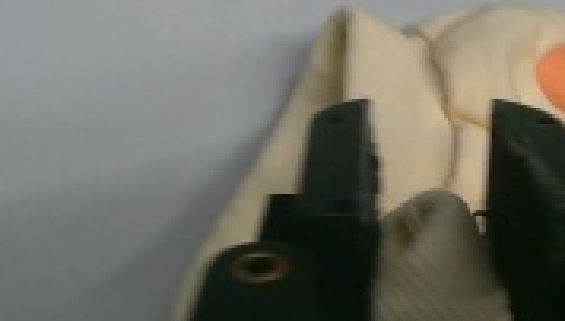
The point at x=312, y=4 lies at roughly 23 centimeters from the camera.
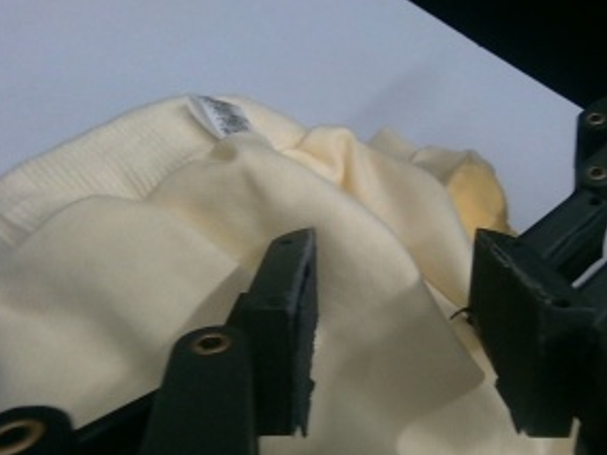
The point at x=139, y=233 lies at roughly 10 centimeters from the camera.
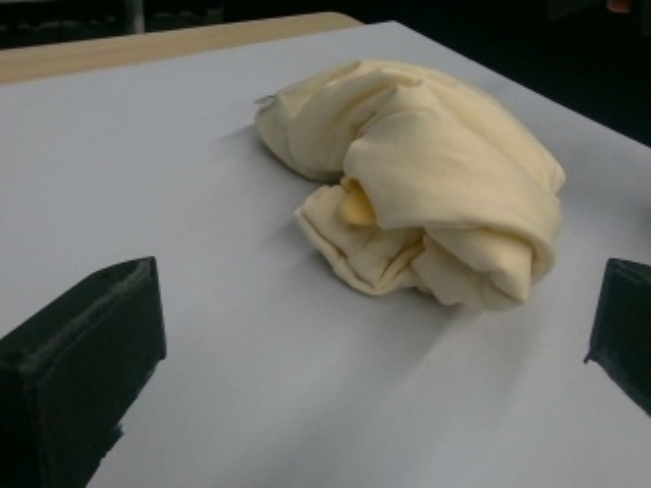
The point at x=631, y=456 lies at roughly 21 centimeters from the camera.
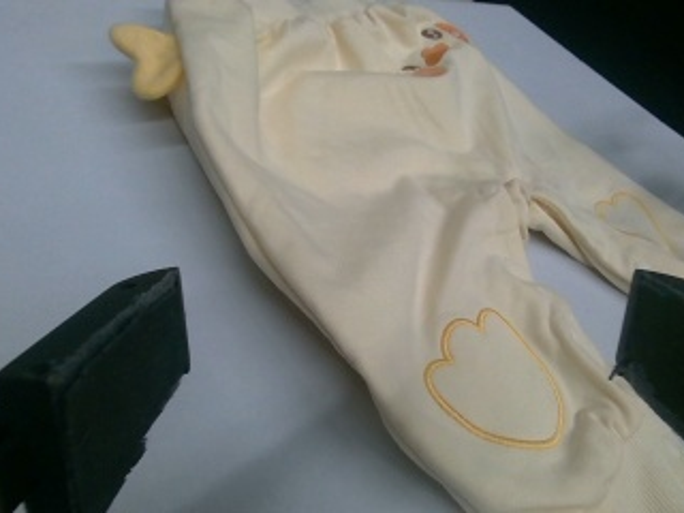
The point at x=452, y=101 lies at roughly 32 centimeters from the camera.
